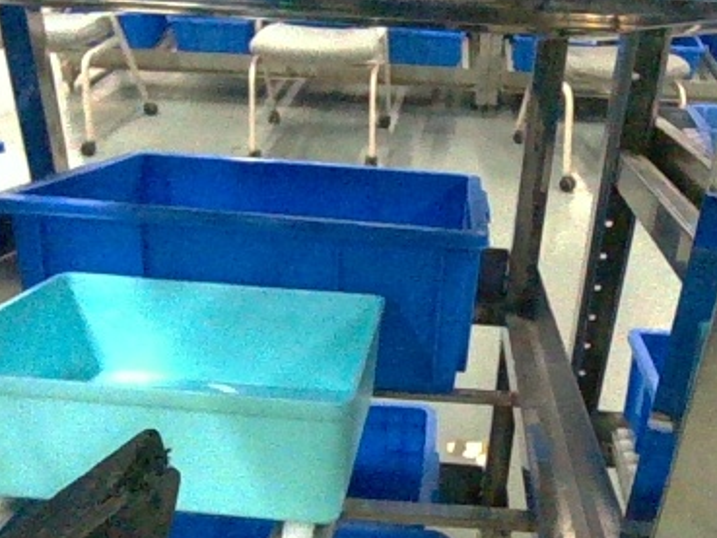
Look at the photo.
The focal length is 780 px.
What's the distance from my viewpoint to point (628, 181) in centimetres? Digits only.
86.9

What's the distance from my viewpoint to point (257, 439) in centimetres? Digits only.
54.5

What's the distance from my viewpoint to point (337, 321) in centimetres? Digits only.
75.1

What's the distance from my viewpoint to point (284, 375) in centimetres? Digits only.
77.1

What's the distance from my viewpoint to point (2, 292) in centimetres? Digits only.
98.3

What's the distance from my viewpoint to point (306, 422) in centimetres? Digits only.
53.6

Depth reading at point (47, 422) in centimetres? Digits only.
55.9

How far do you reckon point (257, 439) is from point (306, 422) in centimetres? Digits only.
3.7

